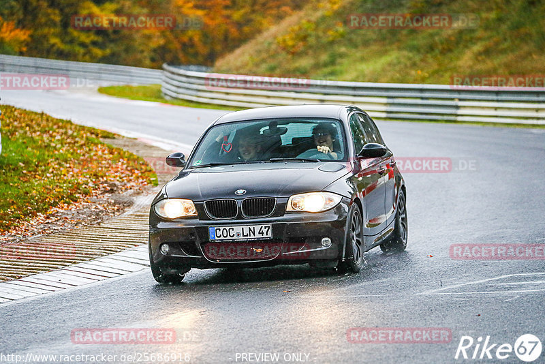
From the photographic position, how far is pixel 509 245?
20.3m

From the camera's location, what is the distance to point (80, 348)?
13.0 meters

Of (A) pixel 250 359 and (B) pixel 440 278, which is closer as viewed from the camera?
(A) pixel 250 359

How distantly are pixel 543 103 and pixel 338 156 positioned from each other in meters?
32.9

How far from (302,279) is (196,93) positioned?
168 feet

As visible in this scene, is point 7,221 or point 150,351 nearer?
point 150,351

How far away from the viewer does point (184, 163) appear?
65.2 feet

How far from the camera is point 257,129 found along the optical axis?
64.3 ft

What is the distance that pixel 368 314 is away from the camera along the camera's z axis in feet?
46.2

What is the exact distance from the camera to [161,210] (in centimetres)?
1755

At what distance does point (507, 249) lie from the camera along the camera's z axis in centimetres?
1997

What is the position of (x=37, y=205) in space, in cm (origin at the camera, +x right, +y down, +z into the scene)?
(-333, 33, 2662)

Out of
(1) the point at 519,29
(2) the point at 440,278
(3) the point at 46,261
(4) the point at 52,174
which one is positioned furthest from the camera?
(1) the point at 519,29

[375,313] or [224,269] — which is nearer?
[375,313]

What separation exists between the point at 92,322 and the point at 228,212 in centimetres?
251

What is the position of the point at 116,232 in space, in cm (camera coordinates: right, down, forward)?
(-200, 65, 2402)

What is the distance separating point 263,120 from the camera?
64.8 ft

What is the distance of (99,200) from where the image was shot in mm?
28625

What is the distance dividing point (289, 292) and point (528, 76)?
1908 inches

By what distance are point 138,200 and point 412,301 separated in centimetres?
1424

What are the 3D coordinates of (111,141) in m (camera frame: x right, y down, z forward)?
(-3.63, -0.91, 42.31)

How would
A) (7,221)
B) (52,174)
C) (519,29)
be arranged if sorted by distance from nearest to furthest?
1. (7,221)
2. (52,174)
3. (519,29)

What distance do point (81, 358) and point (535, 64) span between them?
54.4m
